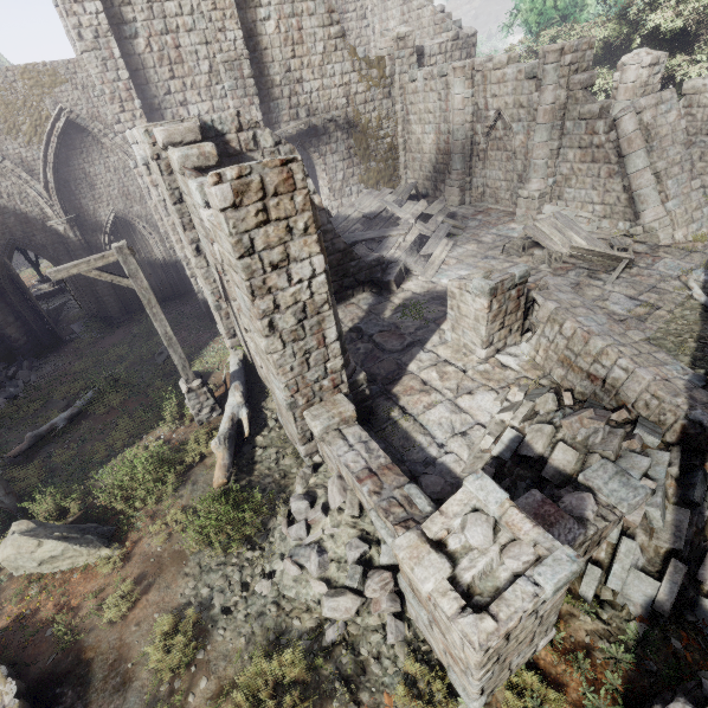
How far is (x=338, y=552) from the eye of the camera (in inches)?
236

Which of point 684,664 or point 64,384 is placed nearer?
point 684,664

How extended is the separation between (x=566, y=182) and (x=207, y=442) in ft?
54.4

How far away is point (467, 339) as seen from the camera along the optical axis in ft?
32.0

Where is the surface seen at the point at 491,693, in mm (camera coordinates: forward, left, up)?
(4424, -1632, -4020)

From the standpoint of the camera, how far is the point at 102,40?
14428 millimetres

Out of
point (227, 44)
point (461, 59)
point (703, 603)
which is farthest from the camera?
point (461, 59)

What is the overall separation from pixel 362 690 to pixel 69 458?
30.2 feet

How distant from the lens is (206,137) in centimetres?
936

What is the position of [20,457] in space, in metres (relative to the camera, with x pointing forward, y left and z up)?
(10.48, 9.43, -2.94)

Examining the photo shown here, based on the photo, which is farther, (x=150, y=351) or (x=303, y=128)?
(x=303, y=128)

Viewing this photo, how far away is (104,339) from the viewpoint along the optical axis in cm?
1690

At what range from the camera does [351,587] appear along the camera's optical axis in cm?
568

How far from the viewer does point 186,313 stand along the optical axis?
1765 centimetres

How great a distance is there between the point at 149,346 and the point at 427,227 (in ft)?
41.3

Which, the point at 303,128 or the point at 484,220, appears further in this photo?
the point at 303,128

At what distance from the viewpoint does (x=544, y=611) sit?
3.90m

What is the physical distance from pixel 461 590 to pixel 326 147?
71.6ft

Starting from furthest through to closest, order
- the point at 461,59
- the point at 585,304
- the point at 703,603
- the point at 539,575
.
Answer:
the point at 461,59 > the point at 585,304 > the point at 703,603 > the point at 539,575

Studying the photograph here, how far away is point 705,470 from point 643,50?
19.4 m

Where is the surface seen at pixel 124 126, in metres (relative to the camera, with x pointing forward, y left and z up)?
(15.85, 9.56, 9.49)

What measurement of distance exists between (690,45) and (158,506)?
27918 millimetres

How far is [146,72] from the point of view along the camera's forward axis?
1571cm
